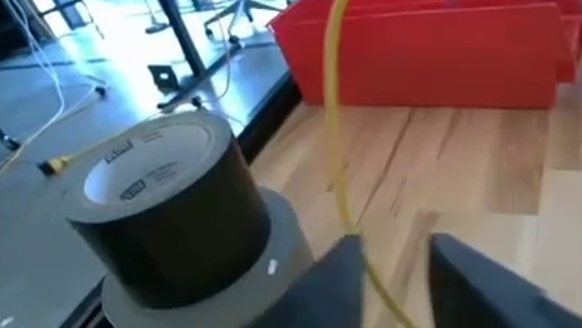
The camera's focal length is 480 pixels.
(1) How far into the scene is the point at (454,278), counting from the camera, in cm?
Solution: 8 centimetres.
(2) Measure the straight-line distance from the point at (30,213) to the point at (44,169). (Unit: cm)
Solution: 41 centimetres.
(3) Which of the two, the point at (30,213) or the point at (172,257), is further from the camera?
Solution: The point at (30,213).
(4) Is the point at (514,216) set back farther from the camera than the point at (44,169)?
Solution: No.
(5) Give the 3D distance separating the point at (514,216) and the point at (454,278). (Unit: cm)
Solution: 29 centimetres.
(6) Depth order question: does the point at (48,20) come after the point at (15,203) going away from the camera?
Solution: Yes.
(7) I'd like to know the distance between the point at (172,257) and the point at (48,20). (Unit: cm)
Solution: 429 centimetres.
